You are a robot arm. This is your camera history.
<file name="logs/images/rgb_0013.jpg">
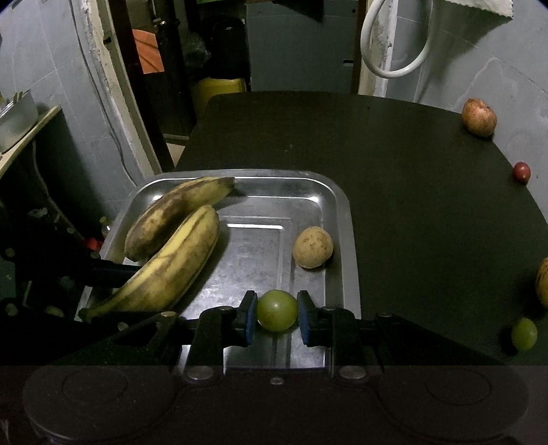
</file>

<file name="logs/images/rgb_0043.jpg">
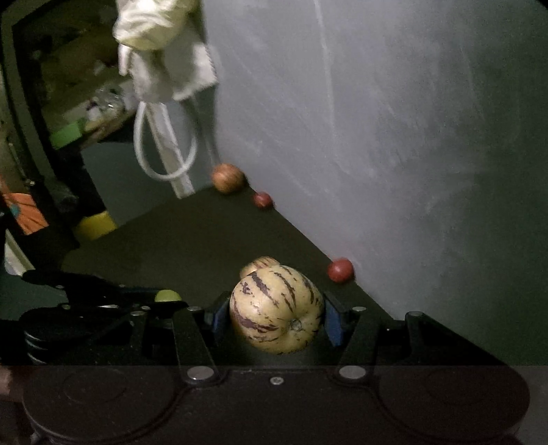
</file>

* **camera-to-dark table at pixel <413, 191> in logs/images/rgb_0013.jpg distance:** 9.3 inches.
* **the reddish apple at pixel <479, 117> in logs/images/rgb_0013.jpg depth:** 11.2 inches.
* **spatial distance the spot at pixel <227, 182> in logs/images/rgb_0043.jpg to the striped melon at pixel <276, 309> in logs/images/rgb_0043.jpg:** 17.0 inches.
